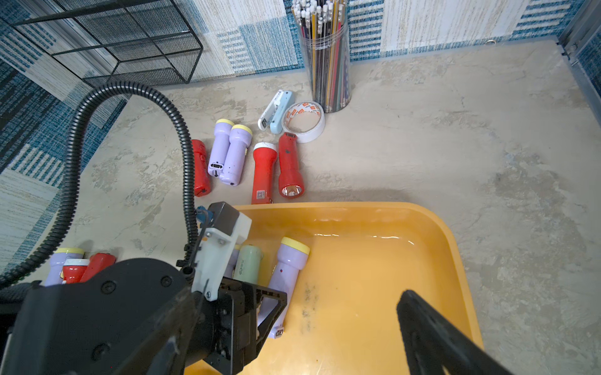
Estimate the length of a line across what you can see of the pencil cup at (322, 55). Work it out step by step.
Actual size: about 8.2 cm
Endpoints: (303, 56), (349, 54)
Size in pixels = sqrt((349 - 303)^2 + (56 - 54)^2) = 46 px
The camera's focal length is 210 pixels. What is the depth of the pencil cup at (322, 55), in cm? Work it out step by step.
Distance = focal length * actual size / size in pixels = 210 * 8.2 / 46 = 37.4 cm
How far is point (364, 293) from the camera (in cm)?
29.9
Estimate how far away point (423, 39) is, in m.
0.477
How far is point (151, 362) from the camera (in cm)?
7.0
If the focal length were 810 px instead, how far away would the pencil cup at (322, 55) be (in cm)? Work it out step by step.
Distance = focal length * actual size / size in pixels = 810 * 8.2 / 46 = 144.4 cm
